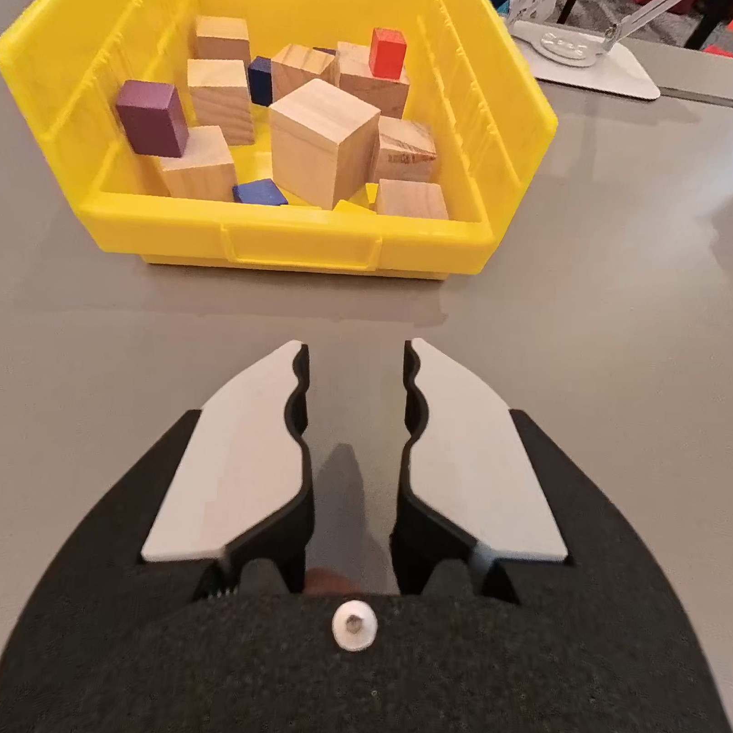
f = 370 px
**Question:** Can you estimate how far the loose wooden cubes near 322,142 is from the yellow plastic open-fronted storage box near 302,243?
**Answer:** about 7.8 centimeters

**Question:** Find the depth of the smooth grey table near 633,312.
**Answer:** about 25.7 centimeters

**Question:** Depth reading at the loose wooden cubes near 322,142?
**Answer:** about 21.9 centimeters

**Question:** Depth reading at the yellow plastic open-fronted storage box near 302,243?
**Answer:** about 18.7 centimeters

**Question:** From where this photo was taken, how far away is point 176,357?
**Answer:** about 18.9 centimeters

